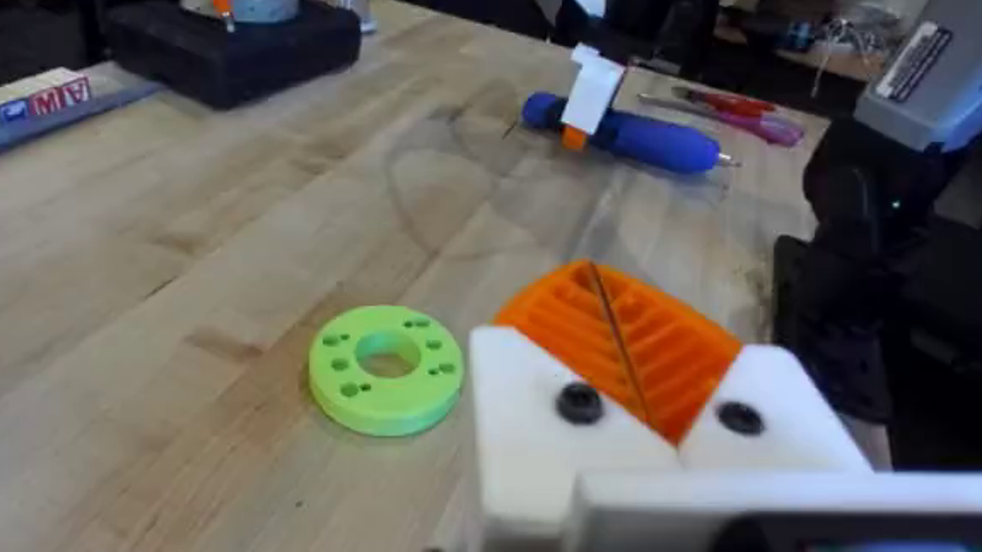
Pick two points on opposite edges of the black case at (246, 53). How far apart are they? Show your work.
Actual span ≈ 26.4 cm
Endpoints: (113, 55), (357, 52)
Span in the image = √((357 - 113)² + (55 - 52)²) = 244 px
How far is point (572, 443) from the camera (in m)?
0.105
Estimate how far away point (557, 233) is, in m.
0.522
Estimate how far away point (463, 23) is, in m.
0.976
